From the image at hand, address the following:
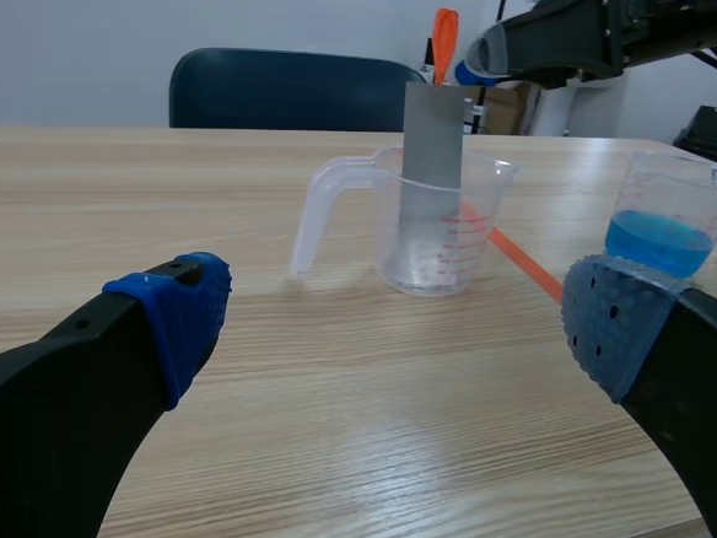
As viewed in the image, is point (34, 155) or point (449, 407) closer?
point (449, 407)

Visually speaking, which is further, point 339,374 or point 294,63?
point 294,63

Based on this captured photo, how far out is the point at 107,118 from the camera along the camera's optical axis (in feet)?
4.67

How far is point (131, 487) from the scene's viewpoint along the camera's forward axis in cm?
19.0

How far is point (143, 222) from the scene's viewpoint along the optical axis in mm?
390

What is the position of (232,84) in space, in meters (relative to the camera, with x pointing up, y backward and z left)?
(0.290, -0.760, 0.198)

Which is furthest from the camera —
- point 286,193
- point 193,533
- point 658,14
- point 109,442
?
point 286,193

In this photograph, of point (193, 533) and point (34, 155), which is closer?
point (193, 533)

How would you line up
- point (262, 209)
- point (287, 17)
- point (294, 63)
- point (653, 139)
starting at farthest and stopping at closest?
point (653, 139), point (287, 17), point (294, 63), point (262, 209)

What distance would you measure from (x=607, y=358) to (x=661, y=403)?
15 mm

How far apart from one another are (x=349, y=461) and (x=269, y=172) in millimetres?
372

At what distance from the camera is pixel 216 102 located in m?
0.75

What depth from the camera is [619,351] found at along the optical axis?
0.10m

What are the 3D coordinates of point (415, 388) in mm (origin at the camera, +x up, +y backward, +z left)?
(-65, -260, -31)

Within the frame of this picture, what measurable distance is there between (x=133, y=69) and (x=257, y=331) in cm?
138.3

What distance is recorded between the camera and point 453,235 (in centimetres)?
29.9

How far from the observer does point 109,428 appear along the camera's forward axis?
8.1 cm

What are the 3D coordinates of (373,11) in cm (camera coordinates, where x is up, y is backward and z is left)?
(83.3, -157.8, -4.9)

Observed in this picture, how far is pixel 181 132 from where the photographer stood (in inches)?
24.11

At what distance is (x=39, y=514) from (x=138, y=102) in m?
1.59

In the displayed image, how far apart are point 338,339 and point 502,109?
2233 millimetres

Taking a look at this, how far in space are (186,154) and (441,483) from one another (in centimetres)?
46.5

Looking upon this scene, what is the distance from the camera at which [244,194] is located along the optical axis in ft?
1.52
